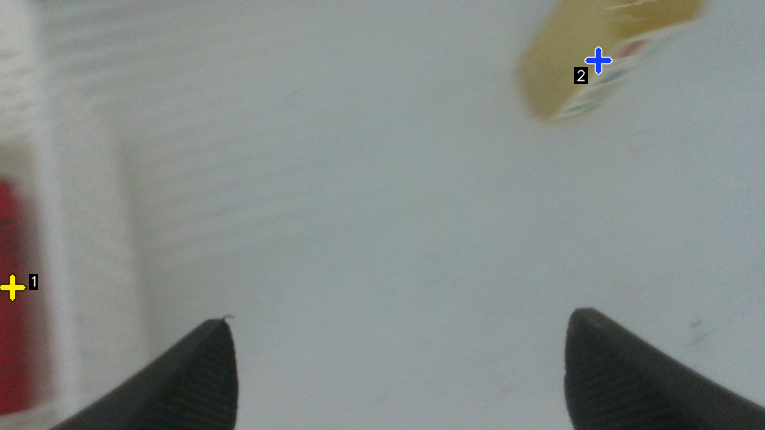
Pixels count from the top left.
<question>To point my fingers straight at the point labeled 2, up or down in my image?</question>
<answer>up</answer>
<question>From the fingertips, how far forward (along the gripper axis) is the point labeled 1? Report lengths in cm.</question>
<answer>approx. 16.5 cm</answer>
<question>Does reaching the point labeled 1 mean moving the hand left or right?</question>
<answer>left</answer>
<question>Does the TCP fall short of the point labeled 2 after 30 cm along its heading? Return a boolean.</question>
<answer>false</answer>
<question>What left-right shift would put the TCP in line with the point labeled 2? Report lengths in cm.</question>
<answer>12.7 cm to the right</answer>
